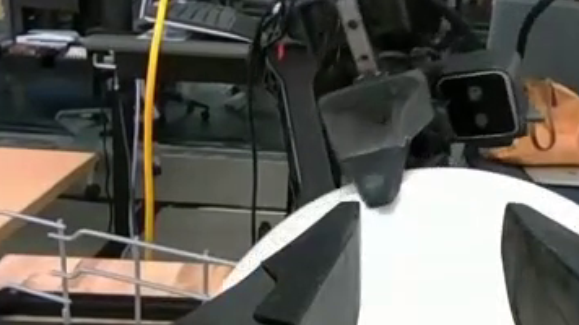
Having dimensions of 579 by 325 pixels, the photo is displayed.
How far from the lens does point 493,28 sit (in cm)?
175.9

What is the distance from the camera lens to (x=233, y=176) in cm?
286.2

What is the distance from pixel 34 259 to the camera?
731 millimetres

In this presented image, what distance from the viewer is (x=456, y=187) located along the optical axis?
0.780ft

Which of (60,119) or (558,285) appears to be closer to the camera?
(558,285)

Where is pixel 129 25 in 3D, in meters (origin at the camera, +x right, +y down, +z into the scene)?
(-0.252, -0.221, 0.879)

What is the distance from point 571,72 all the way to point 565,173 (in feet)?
1.23

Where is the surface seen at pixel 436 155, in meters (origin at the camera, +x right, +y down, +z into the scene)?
(0.084, -0.004, 0.292)

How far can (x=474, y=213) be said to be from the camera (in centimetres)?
22.9

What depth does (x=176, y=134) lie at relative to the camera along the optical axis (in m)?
3.46

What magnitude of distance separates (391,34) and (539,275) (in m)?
0.21

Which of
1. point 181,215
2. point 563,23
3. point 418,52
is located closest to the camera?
point 418,52

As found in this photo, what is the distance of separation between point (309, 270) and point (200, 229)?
2269 mm

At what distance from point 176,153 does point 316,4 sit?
9.635 ft

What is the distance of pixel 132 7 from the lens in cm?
87.6

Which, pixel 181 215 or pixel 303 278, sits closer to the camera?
pixel 303 278

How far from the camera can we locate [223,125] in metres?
3.47

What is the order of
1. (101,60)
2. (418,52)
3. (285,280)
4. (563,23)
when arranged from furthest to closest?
1. (563,23)
2. (101,60)
3. (418,52)
4. (285,280)

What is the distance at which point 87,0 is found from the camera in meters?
2.98

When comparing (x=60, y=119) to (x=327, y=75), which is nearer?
(x=327, y=75)

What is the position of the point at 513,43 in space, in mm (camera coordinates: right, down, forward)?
(787, -421, 1743)

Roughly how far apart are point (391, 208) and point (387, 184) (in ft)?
0.04
